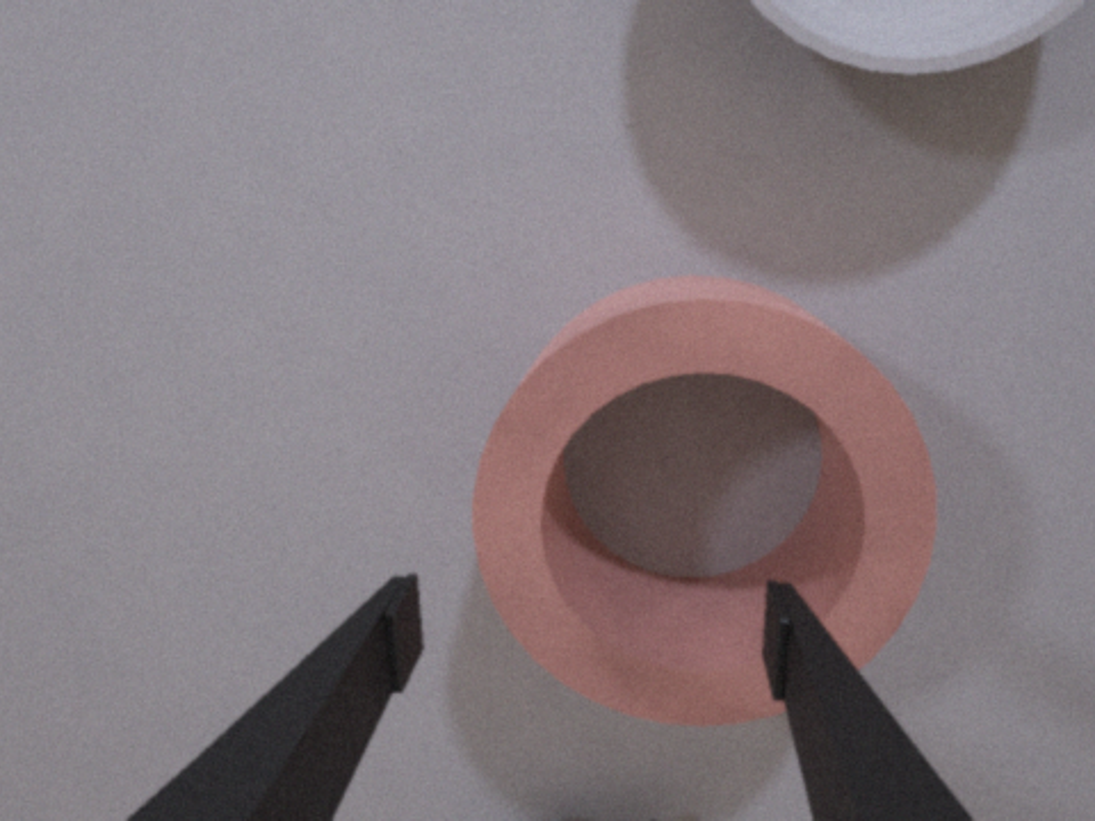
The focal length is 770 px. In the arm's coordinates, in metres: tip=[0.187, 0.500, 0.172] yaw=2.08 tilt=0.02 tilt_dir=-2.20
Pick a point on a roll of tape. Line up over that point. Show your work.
Roll of tape: at (712, 619)
Spot straight below the gripper: (613, 464)
Error right in the picture ≈ 0.028 m
Error up in the picture ≈ -0.035 m
Picture right, in the arm's axes = (cos(yaw), sin(yaw)) = (cos(2.08), sin(2.08)) = (-0.487, 0.873)
Picture up, in the arm's axes = (-sin(yaw), cos(yaw)) = (-0.873, -0.487)
Move = error right × picture right + error up × picture up = 0.028 × (-0.487, 0.873) + (-0.035) × (-0.873, -0.487) = (0.017, 0.041) m
New position = tip + move = (0.187, 0.500) + (0.017, 0.041) = (0.204, 0.541) m
Length of the move = √(0.017² + 0.041²) = 0.044 m
Lined up before moving (within 0.02 m)? 0.044 ≥ 0.02, so no
